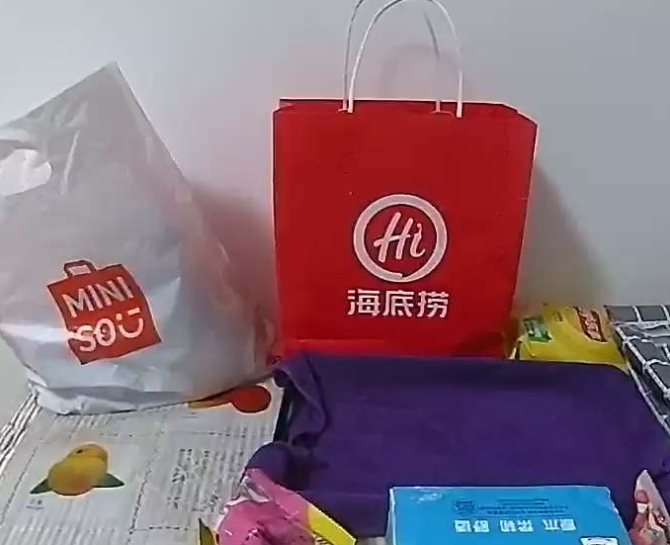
Input: The spot at (x=644, y=194) and the spot at (x=87, y=195): distance, in cm? Digits only.
Output: 60.0
Input: What's the z-distance of the spot at (x=636, y=348) from the camera, in cm? Digits only.
Output: 55.3
Input: Give the depth of the spot at (x=35, y=197) relative to the camera. Give it in cm. Digits only.
Output: 45.1
